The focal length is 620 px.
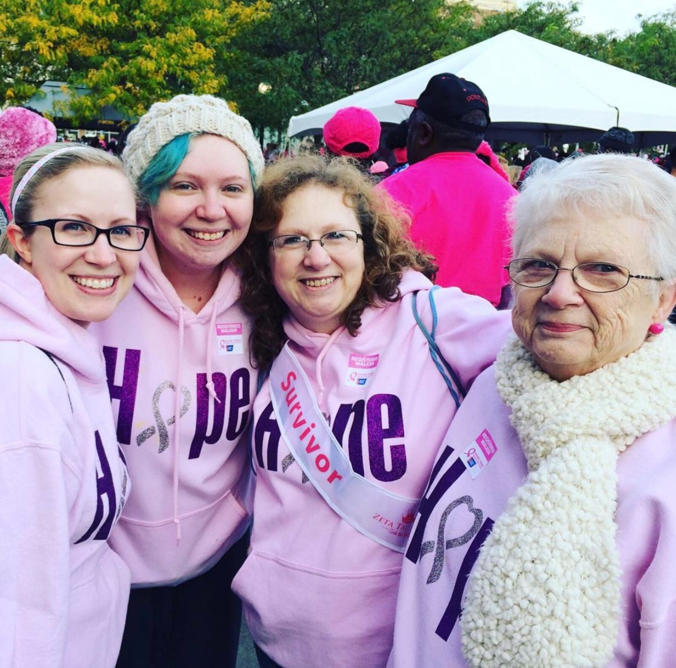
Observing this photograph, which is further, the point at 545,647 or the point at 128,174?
the point at 128,174

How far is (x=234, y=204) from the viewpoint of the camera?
207 cm

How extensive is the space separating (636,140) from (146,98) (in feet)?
34.8

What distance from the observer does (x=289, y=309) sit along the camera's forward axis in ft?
7.28

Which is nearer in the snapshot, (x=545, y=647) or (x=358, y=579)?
(x=545, y=647)

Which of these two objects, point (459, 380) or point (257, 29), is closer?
point (459, 380)

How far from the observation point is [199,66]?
15094 mm

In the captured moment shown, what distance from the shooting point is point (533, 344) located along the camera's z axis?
4.66ft

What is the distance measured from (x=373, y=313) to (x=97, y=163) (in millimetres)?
942

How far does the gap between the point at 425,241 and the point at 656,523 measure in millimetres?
2097

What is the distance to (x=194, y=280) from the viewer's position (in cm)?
219

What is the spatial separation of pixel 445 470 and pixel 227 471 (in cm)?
90

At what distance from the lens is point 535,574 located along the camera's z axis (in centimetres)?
123

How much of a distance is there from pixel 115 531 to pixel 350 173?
4.80 ft

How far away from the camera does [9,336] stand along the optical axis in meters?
1.49

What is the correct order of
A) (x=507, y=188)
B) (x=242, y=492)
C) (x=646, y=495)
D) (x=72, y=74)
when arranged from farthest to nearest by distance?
(x=72, y=74) → (x=507, y=188) → (x=242, y=492) → (x=646, y=495)

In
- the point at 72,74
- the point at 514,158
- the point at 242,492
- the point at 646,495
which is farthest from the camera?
the point at 514,158

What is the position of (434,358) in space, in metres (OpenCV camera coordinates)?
(0.29, 0.07, 1.89)

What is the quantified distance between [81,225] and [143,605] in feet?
4.60

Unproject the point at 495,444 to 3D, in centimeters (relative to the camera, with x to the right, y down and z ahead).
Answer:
(39, 27, 153)

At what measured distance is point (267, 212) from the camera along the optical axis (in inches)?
83.3

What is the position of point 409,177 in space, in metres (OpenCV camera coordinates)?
(0.36, -0.79, 3.15)

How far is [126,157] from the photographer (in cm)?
216
